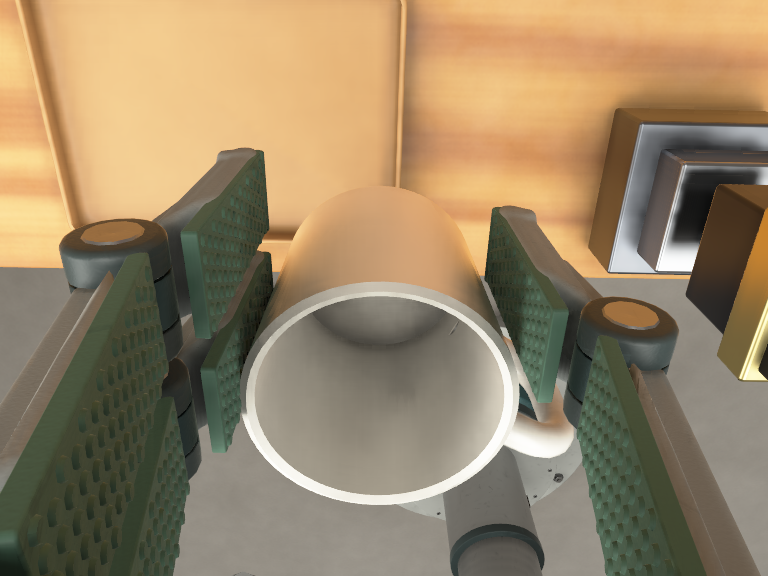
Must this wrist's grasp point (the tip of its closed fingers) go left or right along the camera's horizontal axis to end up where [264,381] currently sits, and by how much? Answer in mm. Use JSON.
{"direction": "left", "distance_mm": 34}

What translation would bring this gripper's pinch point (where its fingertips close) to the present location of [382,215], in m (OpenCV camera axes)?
(0.001, -0.018, 0.011)

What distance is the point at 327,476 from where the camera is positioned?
0.585 feet

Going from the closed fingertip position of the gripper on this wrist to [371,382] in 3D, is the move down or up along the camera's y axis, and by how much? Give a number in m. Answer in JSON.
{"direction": "down", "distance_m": 0.041}

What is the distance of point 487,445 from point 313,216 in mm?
99

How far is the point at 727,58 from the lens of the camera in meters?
0.30

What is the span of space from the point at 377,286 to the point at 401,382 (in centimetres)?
8.7

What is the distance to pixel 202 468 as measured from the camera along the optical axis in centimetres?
143.5

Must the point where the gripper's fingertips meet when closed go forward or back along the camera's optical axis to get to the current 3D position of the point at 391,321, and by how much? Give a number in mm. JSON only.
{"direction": "forward", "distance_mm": 65}

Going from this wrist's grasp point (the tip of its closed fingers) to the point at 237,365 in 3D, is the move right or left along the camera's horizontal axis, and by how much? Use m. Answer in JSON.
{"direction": "left", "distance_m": 0.037}

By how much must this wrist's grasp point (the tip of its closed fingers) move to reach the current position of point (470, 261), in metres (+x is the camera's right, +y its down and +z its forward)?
(0.029, -0.004, 0.015)

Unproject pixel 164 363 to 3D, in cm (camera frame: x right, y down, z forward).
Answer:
(-4.4, 1.5, 11.9)

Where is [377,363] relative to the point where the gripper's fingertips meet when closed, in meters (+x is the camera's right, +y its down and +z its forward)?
(-0.001, 0.035, 0.059)

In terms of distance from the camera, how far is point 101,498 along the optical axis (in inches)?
3.07

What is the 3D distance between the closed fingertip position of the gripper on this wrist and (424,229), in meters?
0.02

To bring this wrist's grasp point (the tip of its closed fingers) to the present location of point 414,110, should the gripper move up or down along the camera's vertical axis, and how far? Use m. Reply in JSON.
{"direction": "up", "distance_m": 0.088}

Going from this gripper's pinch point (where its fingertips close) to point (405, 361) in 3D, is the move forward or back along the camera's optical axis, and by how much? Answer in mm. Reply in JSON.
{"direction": "forward", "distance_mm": 57}

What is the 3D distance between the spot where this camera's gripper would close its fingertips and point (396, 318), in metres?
0.07

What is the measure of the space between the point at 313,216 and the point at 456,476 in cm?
10.1

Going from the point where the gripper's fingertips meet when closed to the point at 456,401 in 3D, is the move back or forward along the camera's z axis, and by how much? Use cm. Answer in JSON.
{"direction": "forward", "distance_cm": 2.1}
